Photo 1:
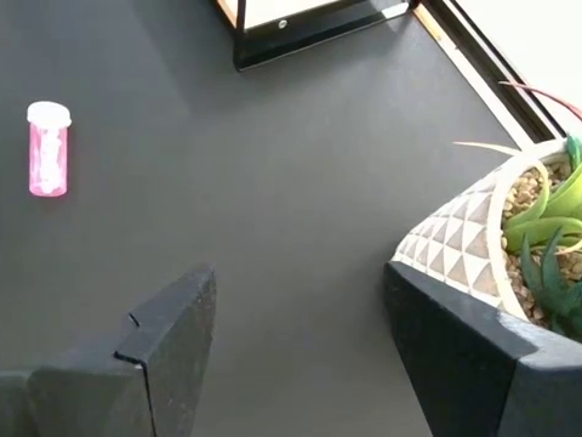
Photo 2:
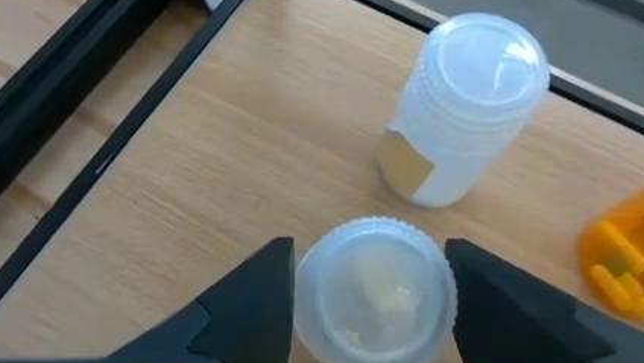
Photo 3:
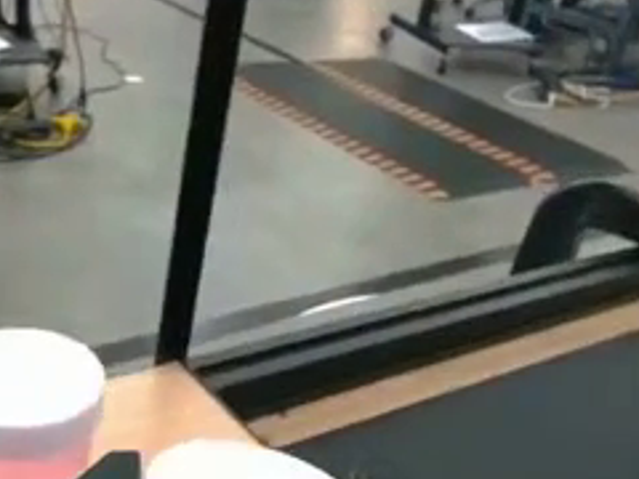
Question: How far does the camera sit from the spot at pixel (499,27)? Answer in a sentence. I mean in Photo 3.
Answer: It's 4.243m away.

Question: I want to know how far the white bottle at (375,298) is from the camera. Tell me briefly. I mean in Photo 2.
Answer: Roughly 0.100m from the viewpoint.

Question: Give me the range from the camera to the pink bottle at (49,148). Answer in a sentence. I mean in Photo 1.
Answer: I'd estimate 0.264m.

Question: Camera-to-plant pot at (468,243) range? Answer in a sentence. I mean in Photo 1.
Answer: That's 0.190m.

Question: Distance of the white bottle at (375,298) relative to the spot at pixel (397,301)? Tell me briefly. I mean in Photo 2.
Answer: Estimated: 0.004m.

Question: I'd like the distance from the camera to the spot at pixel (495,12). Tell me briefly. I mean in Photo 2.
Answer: Maybe 1.333m.

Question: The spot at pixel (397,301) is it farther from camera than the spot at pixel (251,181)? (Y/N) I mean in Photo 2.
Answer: N.

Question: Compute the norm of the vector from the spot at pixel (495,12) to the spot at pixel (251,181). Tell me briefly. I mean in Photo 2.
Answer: Around 1.349m, point to point.

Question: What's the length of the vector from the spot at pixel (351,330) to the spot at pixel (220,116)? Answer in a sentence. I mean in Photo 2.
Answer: It comes to 0.103m.

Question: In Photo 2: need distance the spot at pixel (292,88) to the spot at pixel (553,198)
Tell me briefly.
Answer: 0.101m or so.

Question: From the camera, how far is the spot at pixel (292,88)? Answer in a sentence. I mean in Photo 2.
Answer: I'd say 0.183m.

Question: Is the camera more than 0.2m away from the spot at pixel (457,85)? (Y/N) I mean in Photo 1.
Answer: Y.

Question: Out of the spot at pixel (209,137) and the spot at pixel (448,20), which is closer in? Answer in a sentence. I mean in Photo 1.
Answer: The spot at pixel (209,137) is closer to the camera.

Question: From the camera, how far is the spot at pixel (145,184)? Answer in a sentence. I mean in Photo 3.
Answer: The camera is 2.519m from the spot at pixel (145,184).

